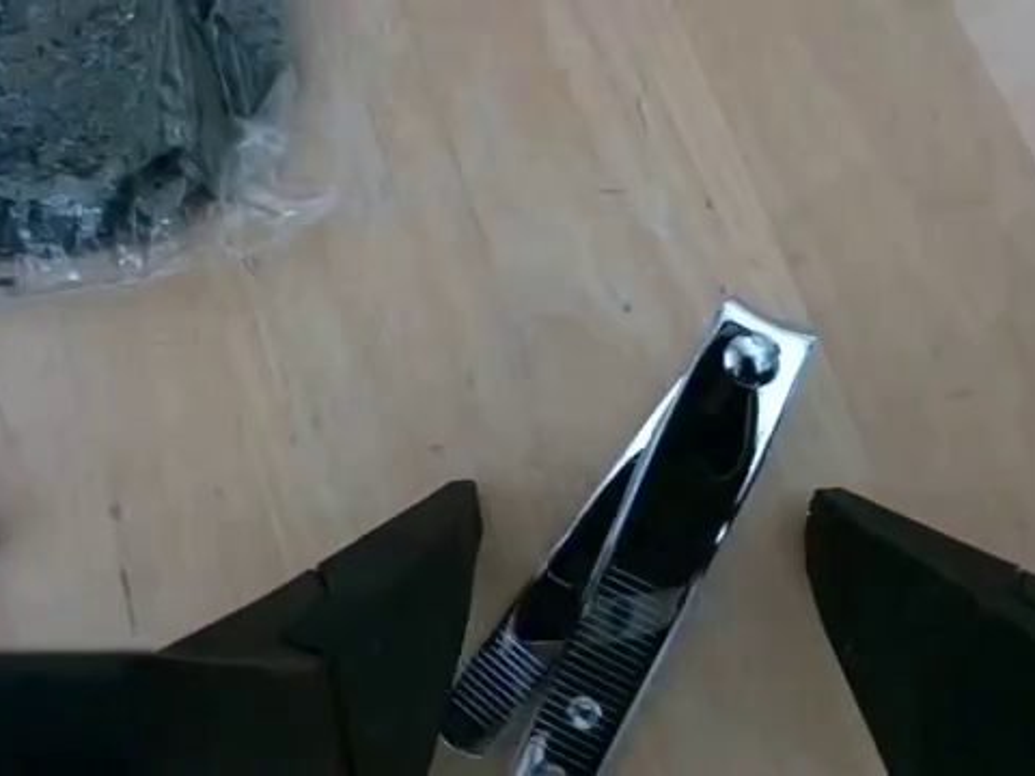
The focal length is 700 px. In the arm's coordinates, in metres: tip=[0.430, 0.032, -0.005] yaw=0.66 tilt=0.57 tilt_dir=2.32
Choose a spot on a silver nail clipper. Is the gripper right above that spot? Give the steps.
Silver nail clipper: pixel (663, 507)
Where the gripper would land: (634, 509)
Offset right in the picture ~ 0.004 m
Offset up in the picture ~ 0.000 m
Picture right, in the arm's axes = (cos(yaw), sin(yaw)) = (cos(0.66), sin(0.66)) = (0.790, 0.613)
Picture up, in the arm's axes = (-sin(yaw), cos(yaw)) = (-0.613, 0.790)
Move = offset right * picture right + offset up * picture up = 0.004 * (0.790, 0.613) + 0.000 * (-0.613, 0.790) = (0.003, 0.002) m
Goal = tip + move = (0.430, 0.032) + (0.003, 0.002) = (0.433, 0.034) m
Distance to move = sqrt(0.003**2 + 0.002**2) = 0.004 m
Lined up (within 0.02 m)? 0.004 < 0.02, so yes
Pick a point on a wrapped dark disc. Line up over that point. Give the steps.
Wrapped dark disc: pixel (50, 108)
Where the gripper would land: (634, 509)
Offset right in the picture ~ -0.086 m
Offset up in the picture ~ 0.058 m
Picture right, in the arm's axes = (cos(yaw), sin(yaw)) = (cos(0.66), sin(0.66)) = (0.790, 0.613)
Picture up, in the arm's axes = (-sin(yaw), cos(yaw)) = (-0.613, 0.790)
Move = offset right * picture right + offset up * picture up = -0.086 * (0.790, 0.613) + 0.058 * (-0.613, 0.790) = (-0.103, -0.007) m
Goal = tip + move = (0.430, 0.032) + (-0.103, -0.007) = (0.327, 0.025) m
Distance to move = sqrt((-0.103)**2 + (-0.007)**2) = 0.103 m
Lined up already (within 0.02 m)? 0.103 >= 0.02, so no
